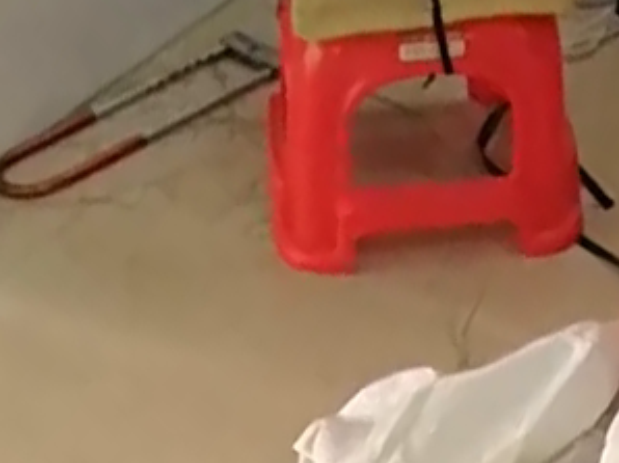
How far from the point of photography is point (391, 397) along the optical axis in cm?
91.5

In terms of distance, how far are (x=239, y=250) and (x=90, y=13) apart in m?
0.53

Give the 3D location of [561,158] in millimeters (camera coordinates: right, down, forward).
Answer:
(241, -70, 1135)

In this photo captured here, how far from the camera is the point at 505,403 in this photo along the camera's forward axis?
84.8cm

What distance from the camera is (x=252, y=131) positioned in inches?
54.19

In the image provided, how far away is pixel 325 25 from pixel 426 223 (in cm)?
21.5

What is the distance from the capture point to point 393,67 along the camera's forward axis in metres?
1.05

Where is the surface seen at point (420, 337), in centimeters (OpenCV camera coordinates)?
(10.2, 9.8, 109.5)

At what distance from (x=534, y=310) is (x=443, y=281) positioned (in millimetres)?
89

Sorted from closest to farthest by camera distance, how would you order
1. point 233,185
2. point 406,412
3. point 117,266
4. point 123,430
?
point 406,412 < point 123,430 < point 117,266 < point 233,185

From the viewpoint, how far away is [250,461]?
102.7 centimetres

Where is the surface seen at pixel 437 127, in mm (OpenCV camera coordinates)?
(143, -116, 1333)

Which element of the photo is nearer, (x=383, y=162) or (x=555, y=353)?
(x=555, y=353)

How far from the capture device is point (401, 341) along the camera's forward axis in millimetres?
1093

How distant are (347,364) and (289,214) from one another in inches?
6.15

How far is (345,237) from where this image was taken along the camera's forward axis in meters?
1.12

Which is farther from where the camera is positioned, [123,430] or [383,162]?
[383,162]

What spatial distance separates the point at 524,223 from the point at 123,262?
15.18 inches

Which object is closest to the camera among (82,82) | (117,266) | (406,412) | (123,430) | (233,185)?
(406,412)

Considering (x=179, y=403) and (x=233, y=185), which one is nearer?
(x=179, y=403)

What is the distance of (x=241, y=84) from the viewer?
1.47m

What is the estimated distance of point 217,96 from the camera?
4.767 feet

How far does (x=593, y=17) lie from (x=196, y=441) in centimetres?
77.3
